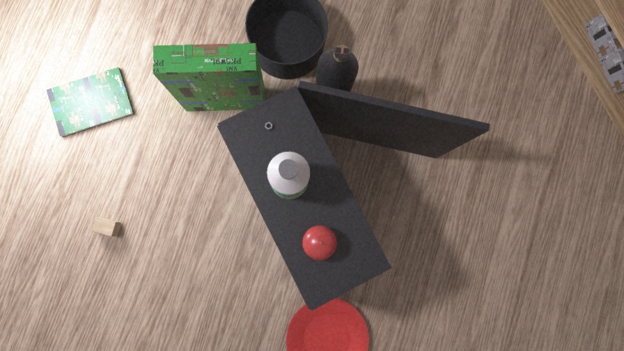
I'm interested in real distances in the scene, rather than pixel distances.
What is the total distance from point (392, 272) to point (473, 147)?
1.290 feet

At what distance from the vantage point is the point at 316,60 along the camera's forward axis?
1148 millimetres

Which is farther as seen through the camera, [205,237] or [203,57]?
[205,237]

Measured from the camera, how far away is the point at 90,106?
1.15 metres

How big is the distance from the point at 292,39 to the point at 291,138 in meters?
0.47

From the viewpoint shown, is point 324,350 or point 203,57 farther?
point 324,350

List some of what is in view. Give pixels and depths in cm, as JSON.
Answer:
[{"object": "block", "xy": [106, 226], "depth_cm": 108.7}, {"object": "book", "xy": [90, 102], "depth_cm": 114.6}, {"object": "bottle", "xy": [288, 175], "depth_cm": 67.8}, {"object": "box", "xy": [210, 75], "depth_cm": 91.2}]

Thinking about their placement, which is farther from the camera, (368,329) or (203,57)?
(368,329)

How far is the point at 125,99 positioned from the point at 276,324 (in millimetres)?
687

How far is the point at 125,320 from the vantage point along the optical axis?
3.593 ft

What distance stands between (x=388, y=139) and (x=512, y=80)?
0.41 m

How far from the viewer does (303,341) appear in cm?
110.0

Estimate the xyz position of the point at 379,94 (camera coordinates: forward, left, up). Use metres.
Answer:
(1.192, -0.178, 0.215)

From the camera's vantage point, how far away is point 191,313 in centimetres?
110.3

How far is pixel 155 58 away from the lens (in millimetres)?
890

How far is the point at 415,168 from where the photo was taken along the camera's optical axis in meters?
1.17

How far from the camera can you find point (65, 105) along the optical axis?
44.99 inches

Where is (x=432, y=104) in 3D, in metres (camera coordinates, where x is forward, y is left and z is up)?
(1.195, -0.319, 0.190)
